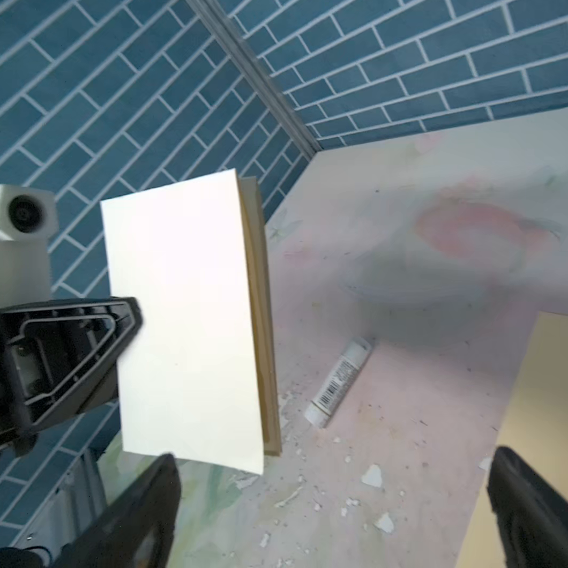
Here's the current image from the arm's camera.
If someone pokes the left side of the letter from the camera's perspective, does it slide closer or farther with respect to the barcode?
(A) farther (B) closer
-> B
To crop the barcode out of this picture while leaving the letter in, which edge, right or left, should the crop come from?
(A) left (B) right
-> B
If the arm drove the camera straight at either of the barcode or the letter at the same speed, which would leave more time to stop before impact?
(A) the barcode (B) the letter
-> A
